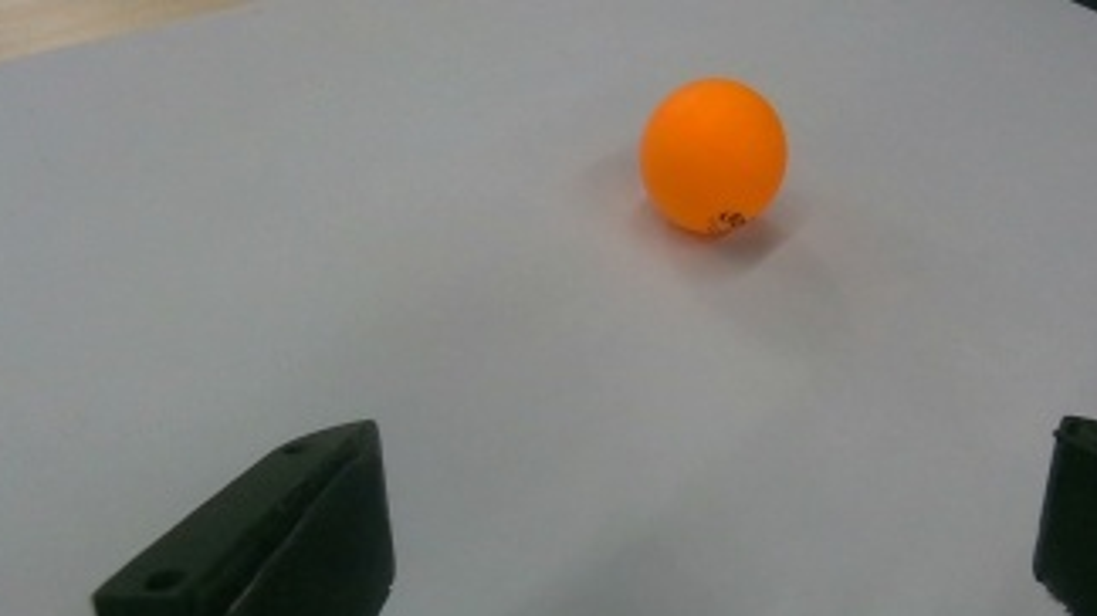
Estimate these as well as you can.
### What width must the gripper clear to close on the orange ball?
~38 millimeters

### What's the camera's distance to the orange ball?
~186 millimeters

